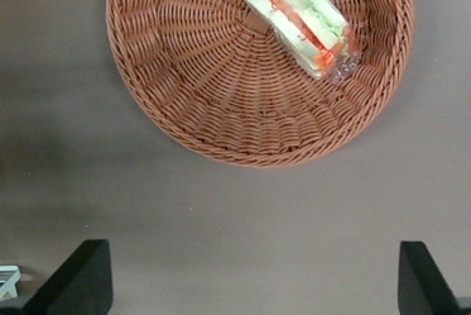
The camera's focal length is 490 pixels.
Query: quick check: the basket at pixel column 179, row 74 left or right of the tool tip
Result: Pretty sure it's left.
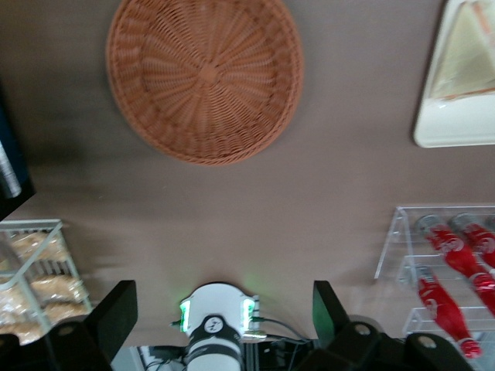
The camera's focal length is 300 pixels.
Query: quick check: the bare basket at pixel column 205, row 76 left or right of the tool tip
Result: Pretty sure it's left.
